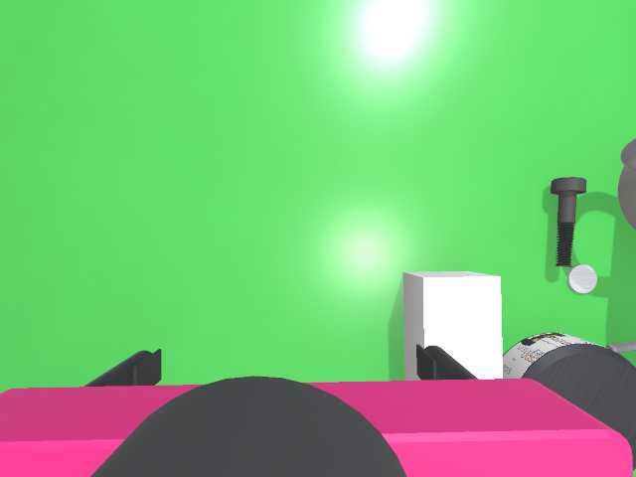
Judging by eye, the can at (579, 378) is 20.6 cm from the camera.
The distance between the lens and the block at (454, 319) is 19.8 cm.
The distance from the camera to the coin at (581, 278) is 24.1 cm.
